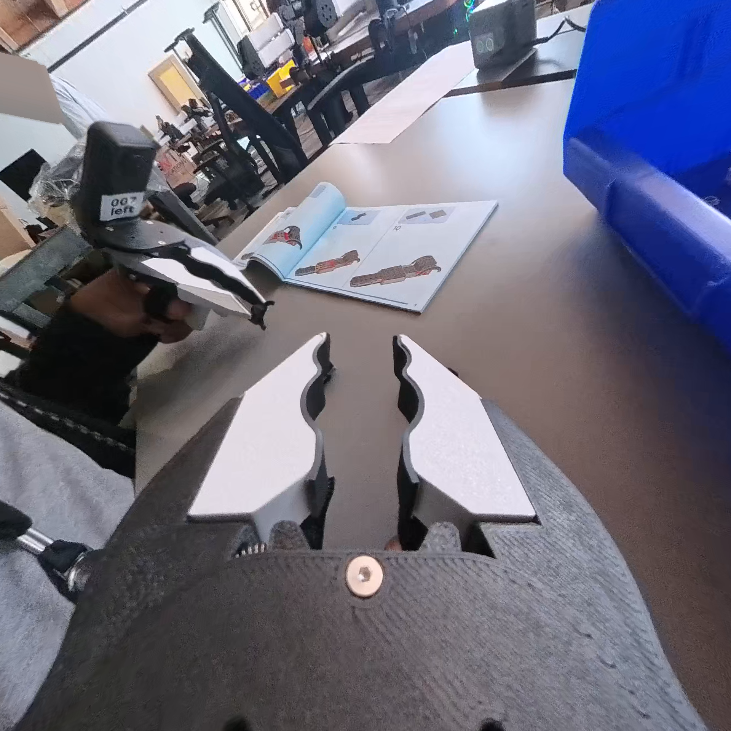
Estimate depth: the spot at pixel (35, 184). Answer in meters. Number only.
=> 1.28
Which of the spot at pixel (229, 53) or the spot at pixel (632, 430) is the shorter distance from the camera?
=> spot at pixel (632, 430)
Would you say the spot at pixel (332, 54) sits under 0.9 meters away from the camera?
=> Nope.
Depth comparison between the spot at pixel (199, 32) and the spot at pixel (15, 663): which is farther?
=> spot at pixel (199, 32)
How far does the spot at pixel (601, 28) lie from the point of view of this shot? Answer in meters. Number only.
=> 0.15
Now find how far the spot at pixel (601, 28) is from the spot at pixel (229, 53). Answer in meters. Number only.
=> 7.23
